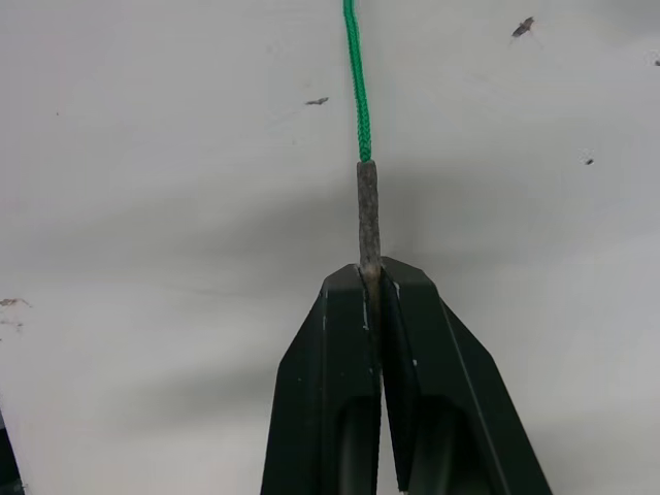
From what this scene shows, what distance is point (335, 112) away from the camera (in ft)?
0.36

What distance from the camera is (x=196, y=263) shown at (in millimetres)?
108

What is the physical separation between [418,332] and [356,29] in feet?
0.28

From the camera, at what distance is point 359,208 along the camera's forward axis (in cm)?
10.4

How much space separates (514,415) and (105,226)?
4.10 inches

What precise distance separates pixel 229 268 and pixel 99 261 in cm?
3.5

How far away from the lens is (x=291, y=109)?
0.357 ft

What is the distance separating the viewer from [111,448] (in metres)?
0.10

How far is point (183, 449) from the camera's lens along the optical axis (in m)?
0.11

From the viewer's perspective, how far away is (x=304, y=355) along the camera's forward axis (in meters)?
0.07

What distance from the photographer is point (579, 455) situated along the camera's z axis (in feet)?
0.35

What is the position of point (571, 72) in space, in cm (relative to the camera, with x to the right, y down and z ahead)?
(6.8, -4.8, 11.3)

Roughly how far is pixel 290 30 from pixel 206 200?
0.05 m

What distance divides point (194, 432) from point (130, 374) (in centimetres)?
2.3

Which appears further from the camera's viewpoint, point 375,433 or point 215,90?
point 215,90

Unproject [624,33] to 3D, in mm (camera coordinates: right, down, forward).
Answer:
(84, -60, 114)

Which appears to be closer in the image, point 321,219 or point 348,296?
point 348,296

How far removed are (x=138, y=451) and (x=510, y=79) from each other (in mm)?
143

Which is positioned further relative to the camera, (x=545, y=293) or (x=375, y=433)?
(x=545, y=293)

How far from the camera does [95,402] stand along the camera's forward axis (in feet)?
0.35

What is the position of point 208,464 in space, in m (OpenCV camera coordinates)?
(-0.032, 0.058, 0.106)
